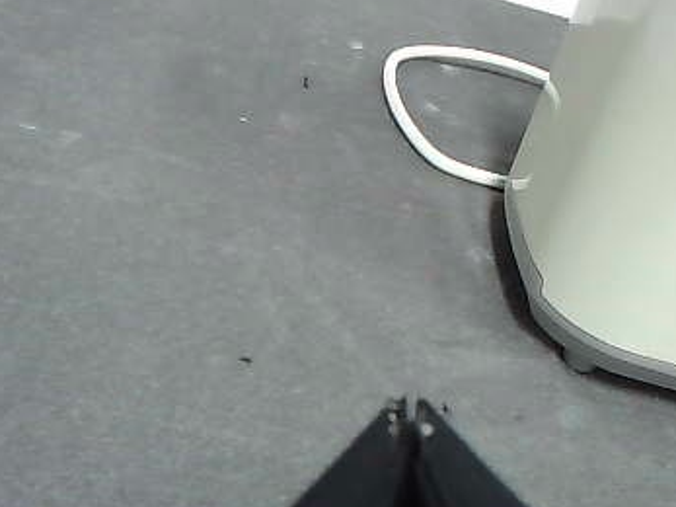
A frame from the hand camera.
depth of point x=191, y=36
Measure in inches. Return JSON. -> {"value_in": 21}
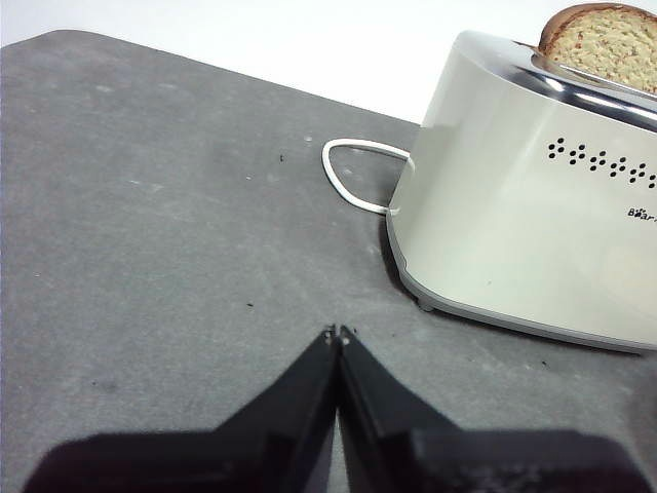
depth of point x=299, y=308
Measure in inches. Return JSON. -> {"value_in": 13}
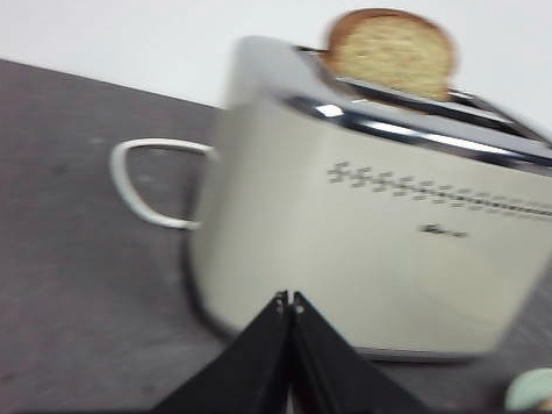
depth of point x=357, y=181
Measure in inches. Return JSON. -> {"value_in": 12}
